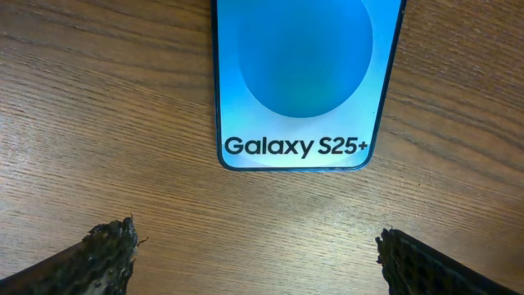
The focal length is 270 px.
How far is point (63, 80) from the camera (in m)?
0.11
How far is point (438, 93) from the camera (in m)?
0.13
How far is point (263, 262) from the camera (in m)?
0.17
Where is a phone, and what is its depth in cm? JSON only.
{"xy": [304, 50], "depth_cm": 10.9}
